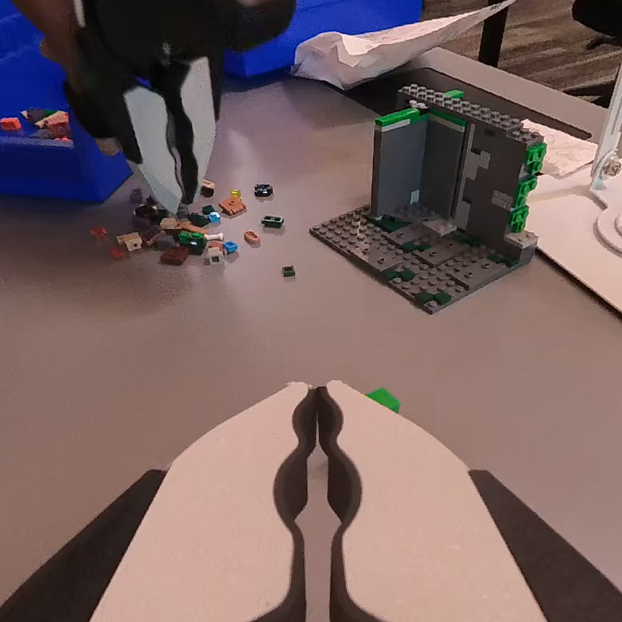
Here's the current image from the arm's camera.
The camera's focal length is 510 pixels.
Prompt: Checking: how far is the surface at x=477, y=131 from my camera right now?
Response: 35.5 centimetres

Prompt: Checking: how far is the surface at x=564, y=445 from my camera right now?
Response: 24.0 centimetres

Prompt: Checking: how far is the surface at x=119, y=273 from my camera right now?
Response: 37.5 centimetres

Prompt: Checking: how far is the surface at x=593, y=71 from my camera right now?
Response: 299.8 centimetres

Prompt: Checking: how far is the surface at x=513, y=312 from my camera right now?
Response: 32.3 centimetres

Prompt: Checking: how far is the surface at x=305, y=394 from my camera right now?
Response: 11.8 centimetres

